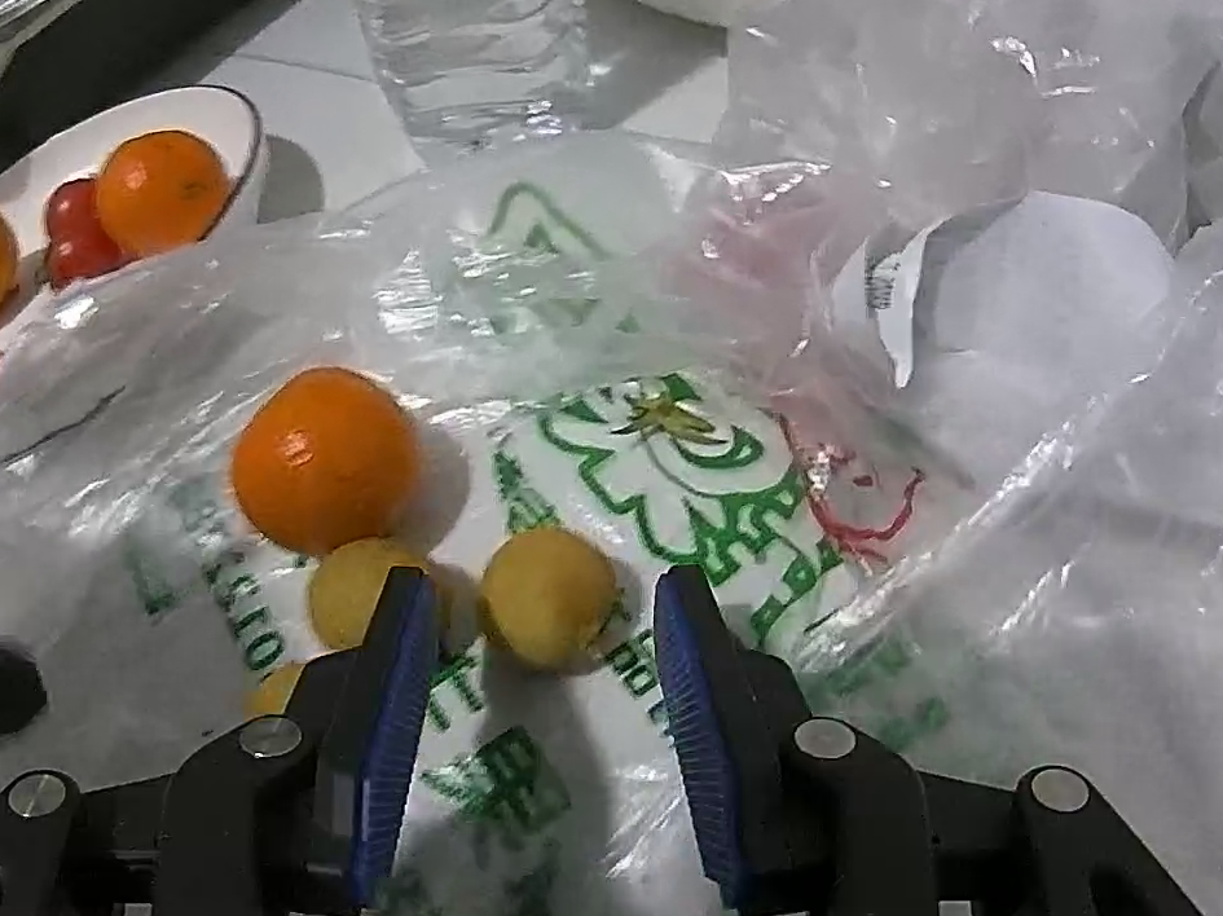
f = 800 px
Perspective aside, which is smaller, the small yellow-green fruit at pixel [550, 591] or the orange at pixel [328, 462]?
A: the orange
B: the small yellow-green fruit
B: the small yellow-green fruit
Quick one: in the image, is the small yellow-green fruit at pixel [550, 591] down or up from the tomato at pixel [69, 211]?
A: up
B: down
B: down
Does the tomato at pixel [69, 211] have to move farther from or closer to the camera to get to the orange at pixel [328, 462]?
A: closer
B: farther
A: closer
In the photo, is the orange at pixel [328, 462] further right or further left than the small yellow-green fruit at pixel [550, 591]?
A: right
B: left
B: left
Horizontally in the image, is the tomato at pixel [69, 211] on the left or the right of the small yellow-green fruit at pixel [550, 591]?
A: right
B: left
B: left
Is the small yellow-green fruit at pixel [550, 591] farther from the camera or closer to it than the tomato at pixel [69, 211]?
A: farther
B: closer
B: closer
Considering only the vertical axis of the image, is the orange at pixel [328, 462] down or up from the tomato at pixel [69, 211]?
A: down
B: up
A: down
